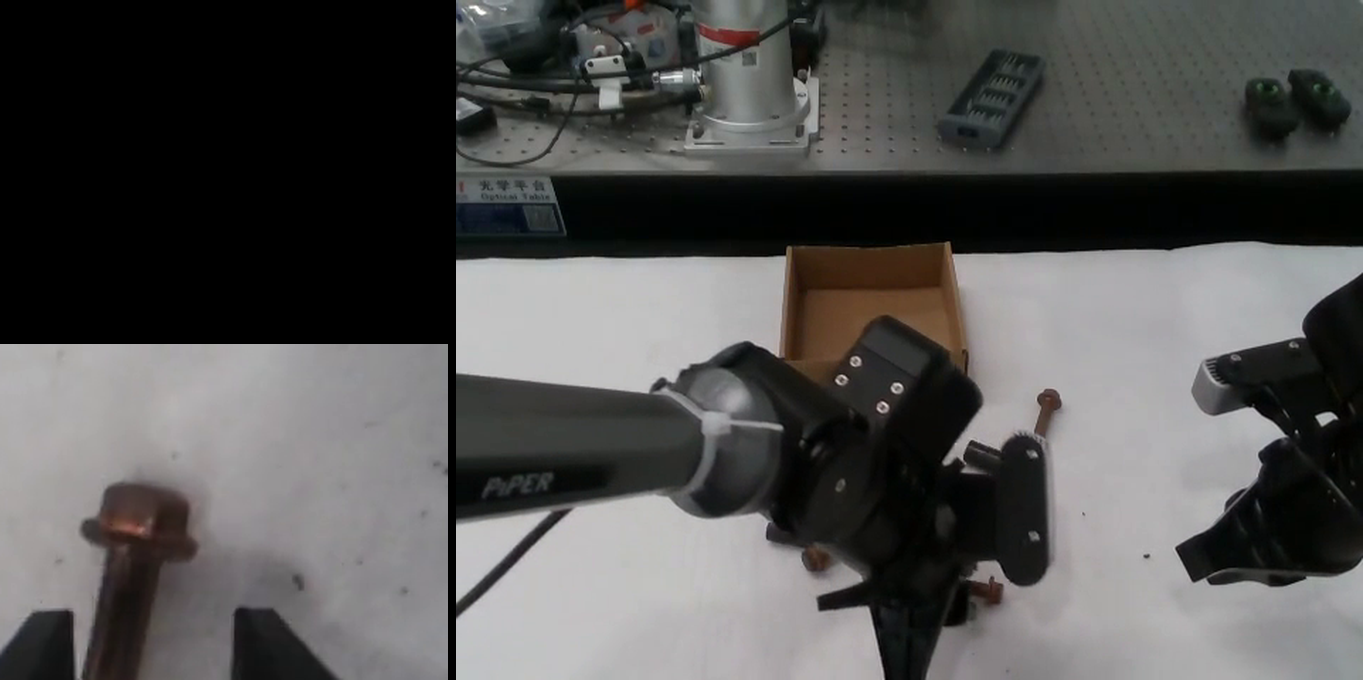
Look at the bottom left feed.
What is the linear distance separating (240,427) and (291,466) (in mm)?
11

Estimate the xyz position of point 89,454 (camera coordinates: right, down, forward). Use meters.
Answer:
(-0.025, -0.011, 0.143)

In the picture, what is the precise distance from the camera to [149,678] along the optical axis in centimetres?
14.3

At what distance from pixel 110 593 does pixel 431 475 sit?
0.188ft

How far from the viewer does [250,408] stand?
0.14 meters

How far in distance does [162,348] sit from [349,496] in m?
0.04

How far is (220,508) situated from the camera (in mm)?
140

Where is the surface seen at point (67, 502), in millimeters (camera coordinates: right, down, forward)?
(-30, -2, 144)

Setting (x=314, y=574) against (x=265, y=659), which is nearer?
(x=265, y=659)

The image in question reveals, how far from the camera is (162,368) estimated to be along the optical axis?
0.14 m

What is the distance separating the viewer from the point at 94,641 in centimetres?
13.3

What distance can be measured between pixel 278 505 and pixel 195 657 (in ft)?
0.10

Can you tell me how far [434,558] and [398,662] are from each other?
1.8 centimetres

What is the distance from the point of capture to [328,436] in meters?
0.14

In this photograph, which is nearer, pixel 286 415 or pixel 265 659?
pixel 265 659

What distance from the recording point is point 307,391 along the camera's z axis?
136 mm

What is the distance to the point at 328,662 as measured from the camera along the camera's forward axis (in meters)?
0.14

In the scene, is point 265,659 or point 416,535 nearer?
point 265,659

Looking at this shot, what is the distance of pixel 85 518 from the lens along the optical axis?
144 mm

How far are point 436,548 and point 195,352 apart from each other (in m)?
0.05

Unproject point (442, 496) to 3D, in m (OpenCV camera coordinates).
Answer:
(0.036, -0.003, 0.134)
